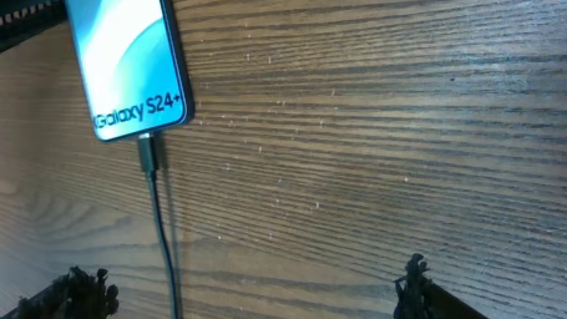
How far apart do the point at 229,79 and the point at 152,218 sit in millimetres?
114

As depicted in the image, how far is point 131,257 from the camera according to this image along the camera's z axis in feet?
0.922

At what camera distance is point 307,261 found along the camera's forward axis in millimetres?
196

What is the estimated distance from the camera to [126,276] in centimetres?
28.8

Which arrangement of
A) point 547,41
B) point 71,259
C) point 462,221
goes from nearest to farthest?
point 547,41, point 462,221, point 71,259

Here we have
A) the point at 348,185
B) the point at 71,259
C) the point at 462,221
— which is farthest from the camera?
the point at 71,259

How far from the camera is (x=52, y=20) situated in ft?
0.784

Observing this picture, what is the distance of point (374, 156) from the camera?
16.8 cm

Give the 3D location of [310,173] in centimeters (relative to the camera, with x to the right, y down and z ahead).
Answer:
(1.2, 0.6, 18.6)

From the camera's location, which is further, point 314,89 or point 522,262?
point 314,89

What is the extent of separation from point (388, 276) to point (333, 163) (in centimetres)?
5.2

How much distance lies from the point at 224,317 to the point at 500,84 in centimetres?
18.6

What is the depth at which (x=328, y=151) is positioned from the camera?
17.9 cm

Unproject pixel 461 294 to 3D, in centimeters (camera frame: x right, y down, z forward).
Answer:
(6.7, 5.1, 15.9)

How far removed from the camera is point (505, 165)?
14.3cm

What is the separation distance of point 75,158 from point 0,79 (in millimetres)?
138

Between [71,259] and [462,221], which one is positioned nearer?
[462,221]

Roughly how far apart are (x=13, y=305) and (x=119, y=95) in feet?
1.146

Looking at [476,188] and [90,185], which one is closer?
[476,188]

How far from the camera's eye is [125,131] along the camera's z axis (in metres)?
0.240

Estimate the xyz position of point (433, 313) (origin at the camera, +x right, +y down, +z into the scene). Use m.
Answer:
(0.029, 0.030, 0.081)

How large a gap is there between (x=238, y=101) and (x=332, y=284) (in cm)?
9.8

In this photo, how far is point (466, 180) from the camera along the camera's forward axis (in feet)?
0.494
